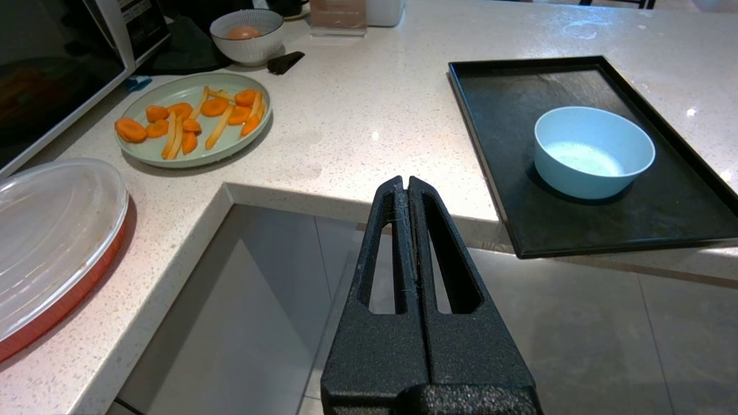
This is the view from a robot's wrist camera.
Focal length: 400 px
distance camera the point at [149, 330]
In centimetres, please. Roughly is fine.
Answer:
37
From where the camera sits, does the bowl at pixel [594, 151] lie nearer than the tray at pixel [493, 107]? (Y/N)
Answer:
Y
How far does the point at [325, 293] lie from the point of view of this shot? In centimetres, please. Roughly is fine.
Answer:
105
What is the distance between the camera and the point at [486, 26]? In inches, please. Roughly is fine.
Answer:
29
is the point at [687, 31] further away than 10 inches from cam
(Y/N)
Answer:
Y
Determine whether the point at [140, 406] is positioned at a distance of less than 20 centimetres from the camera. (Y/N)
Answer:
N
